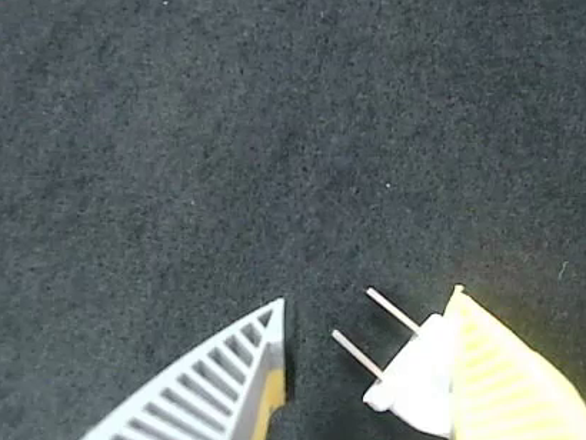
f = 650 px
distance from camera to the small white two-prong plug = 13.7 cm
